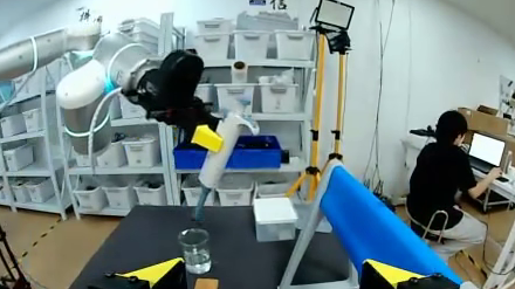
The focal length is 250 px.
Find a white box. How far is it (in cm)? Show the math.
Pixel: (279, 98)
Edges: (261, 98), (297, 98)
Span in the image = 297 − 261 = 36 px
Physical span ≈ 27.5 cm
Distance = focal length × physical span / span in the image = 250 × 27.5 / 36 = 191.0 cm
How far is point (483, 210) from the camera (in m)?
2.250
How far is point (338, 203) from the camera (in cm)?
31.0
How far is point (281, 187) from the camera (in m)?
2.272
